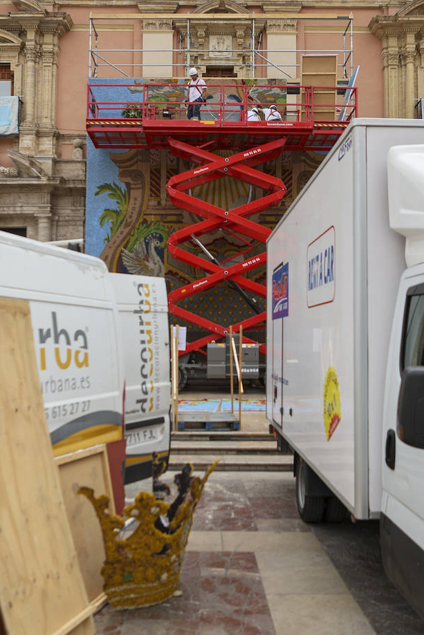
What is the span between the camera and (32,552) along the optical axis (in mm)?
3921

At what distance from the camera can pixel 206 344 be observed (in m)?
17.6

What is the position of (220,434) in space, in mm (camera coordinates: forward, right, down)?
(11398, 145, 2037)

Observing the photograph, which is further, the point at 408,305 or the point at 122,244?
the point at 122,244

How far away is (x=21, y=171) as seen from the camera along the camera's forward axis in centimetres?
1975

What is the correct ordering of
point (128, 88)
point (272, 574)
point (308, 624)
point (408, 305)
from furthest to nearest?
point (128, 88) > point (272, 574) > point (308, 624) > point (408, 305)

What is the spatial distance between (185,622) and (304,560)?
5.45ft

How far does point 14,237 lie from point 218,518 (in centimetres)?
415

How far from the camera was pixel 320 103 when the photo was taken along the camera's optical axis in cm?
1920

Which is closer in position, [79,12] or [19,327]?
[19,327]

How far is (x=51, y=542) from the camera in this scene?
4.12m

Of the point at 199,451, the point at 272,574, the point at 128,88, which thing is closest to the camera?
the point at 272,574

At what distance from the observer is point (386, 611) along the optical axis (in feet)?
15.9

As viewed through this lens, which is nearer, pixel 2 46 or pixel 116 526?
pixel 116 526

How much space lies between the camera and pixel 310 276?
227 inches

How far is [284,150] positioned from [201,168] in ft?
9.77

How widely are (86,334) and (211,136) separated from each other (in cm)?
1352

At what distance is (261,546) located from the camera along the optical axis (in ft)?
20.7

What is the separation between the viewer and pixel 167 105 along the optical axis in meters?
17.8

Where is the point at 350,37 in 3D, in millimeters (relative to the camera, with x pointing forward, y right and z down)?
(19446, 4167, -8438)

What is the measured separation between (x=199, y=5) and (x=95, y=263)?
17.2m

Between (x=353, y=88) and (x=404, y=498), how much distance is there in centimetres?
1564

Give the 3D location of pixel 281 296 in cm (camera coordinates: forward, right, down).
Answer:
(764, 81, -24)
